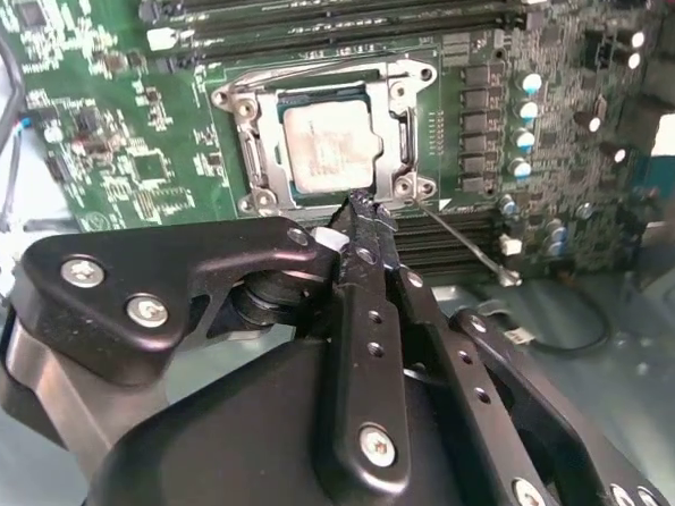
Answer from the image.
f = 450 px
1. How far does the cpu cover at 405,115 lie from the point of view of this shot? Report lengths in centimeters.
20.9
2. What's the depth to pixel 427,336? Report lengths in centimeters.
9.8
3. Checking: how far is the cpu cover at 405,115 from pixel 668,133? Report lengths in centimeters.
10.8
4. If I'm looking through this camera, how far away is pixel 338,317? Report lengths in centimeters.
9.1
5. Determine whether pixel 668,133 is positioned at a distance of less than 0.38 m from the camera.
yep
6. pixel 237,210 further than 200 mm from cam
yep
